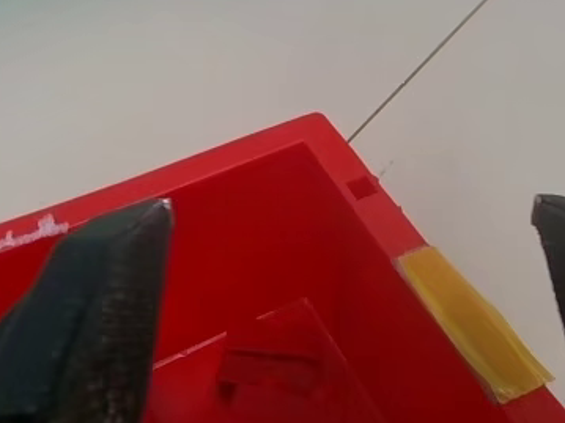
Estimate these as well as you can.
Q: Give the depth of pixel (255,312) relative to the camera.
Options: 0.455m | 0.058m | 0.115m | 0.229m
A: 0.229m
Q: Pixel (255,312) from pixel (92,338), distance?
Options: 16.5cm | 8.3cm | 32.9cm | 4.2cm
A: 16.5cm
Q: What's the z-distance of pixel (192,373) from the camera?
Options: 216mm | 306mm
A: 216mm
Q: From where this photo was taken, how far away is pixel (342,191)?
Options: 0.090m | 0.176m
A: 0.176m
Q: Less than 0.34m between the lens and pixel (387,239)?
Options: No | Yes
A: Yes
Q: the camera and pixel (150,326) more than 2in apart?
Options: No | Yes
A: Yes
